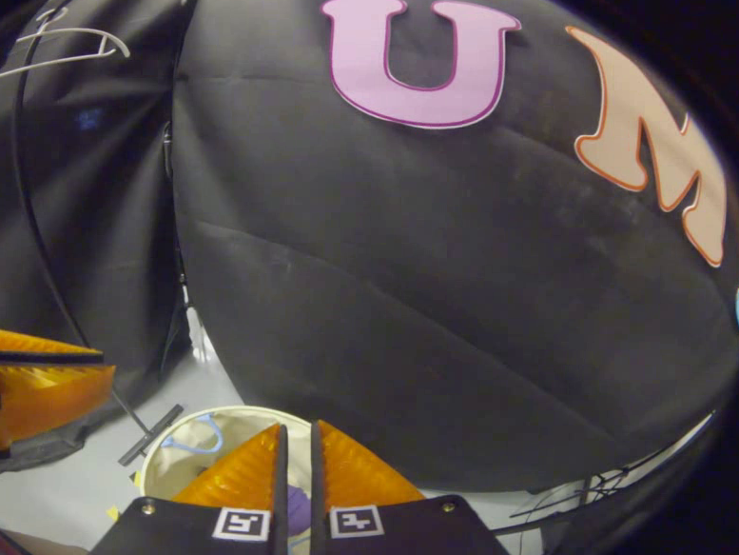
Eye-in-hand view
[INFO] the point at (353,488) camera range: 7.8 centimeters
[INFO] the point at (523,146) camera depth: 30.9 centimeters
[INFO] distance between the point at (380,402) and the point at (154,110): 87.6 centimeters
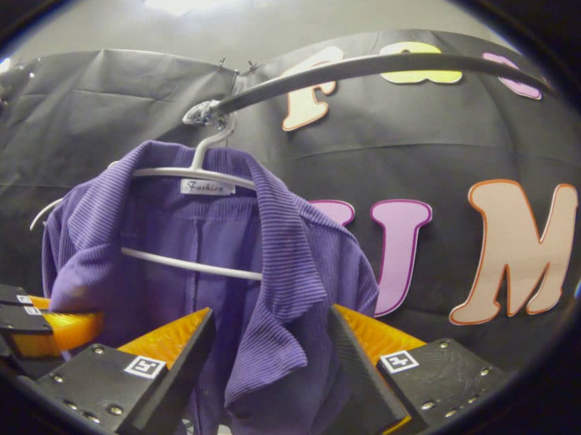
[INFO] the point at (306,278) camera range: 14.3 centimeters
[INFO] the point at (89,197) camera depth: 13.4 centimeters
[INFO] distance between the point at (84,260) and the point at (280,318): 16.2 centimeters
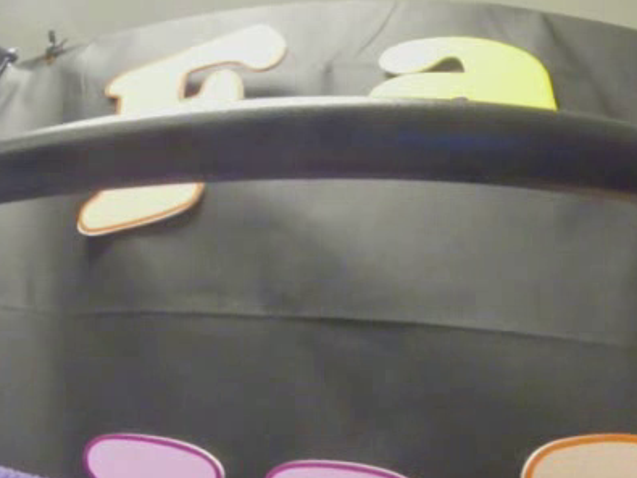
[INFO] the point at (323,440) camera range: 36.6 centimeters
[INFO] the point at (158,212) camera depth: 55.0 centimeters
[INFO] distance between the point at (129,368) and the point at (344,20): 63.3 centimeters
